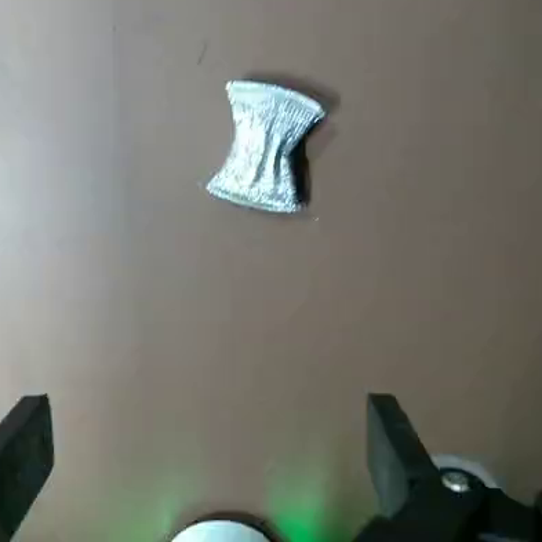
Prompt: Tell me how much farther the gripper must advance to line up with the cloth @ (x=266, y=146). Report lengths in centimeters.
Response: 36.7 cm

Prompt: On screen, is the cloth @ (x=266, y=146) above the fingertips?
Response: yes

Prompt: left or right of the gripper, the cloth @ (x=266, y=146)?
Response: right

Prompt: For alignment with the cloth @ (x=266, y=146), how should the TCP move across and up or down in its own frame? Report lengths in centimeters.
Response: 3.0 cm right, then 7.6 cm up

